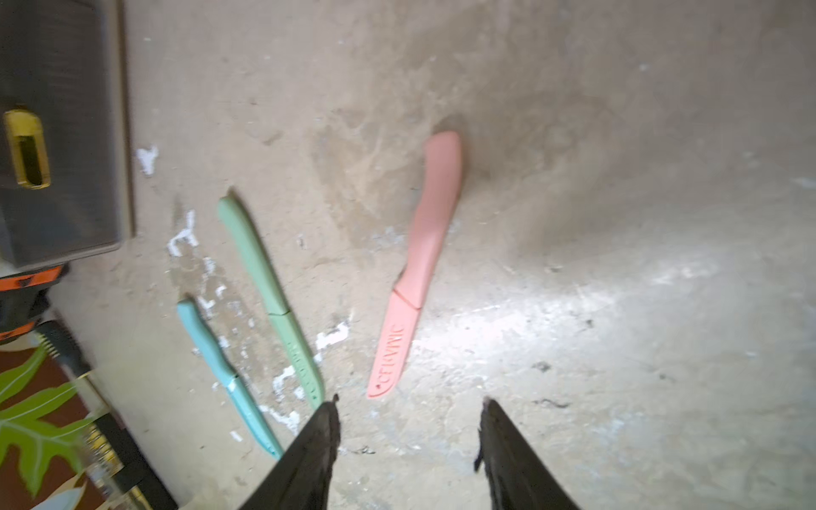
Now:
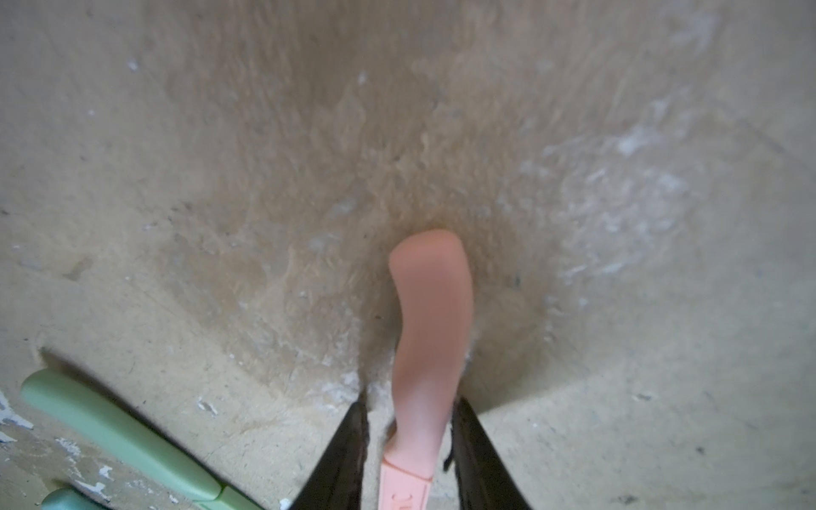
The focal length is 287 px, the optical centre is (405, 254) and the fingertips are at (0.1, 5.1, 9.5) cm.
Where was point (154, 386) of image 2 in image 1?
[278, 222]
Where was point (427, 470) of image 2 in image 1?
[418, 300]
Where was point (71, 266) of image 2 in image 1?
[270, 136]
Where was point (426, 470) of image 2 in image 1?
[417, 299]
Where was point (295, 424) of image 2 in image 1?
[347, 263]
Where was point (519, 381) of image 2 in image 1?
[481, 246]
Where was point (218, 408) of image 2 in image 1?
[307, 244]
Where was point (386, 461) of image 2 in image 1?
[395, 289]
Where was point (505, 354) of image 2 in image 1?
[476, 225]
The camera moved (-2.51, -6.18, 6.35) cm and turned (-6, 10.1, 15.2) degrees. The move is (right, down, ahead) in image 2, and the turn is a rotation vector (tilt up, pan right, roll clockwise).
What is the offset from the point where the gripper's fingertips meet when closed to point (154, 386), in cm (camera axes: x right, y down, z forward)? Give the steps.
Match in image 1: (278, 222)
Lens distortion: small, but non-square pixels can throw off triangulation
Estimated depth ≈ 11.6 cm
Right of the camera ≈ -10.2 cm
Down from the camera ≈ 5.0 cm
Offset = (right, down, depth) - fingertips = (-10.2, 5.0, 11.6) - (0.1, 5.1, 9.5) = (-10.3, -0.1, 2.1) cm
Would the fingertips close on that exact spot? no
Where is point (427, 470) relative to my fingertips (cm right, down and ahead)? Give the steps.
Match in image 1: (418, 300)
Lens distortion: small
Without the rotation = (418, 300) rotated by (6, -10.1, -15.2) degrees = (375, 272)
Disparity in y = 272 - 470 = -198 px
Pixels from centre = 272 - 254 = 18 px
Depth = (focal length × move down - pixels from centre × move ahead) / disparity = (287 × (-6.18) - 18 × 6.35) / (-198) = (-1773.66 - 114.3) / (-198) = -1887.96 / (-198) = 9.5 cm
Right of the camera ≈ 0.7 cm
Down from the camera ≈ 6.7 cm
Offset = (right, down, depth) - fingertips = (0.7, 6.7, 9.5) - (0.1, 5.1, 9.5) = (0.6, 1.6, 0.0) cm
Would the fingertips close on that exact spot? maybe
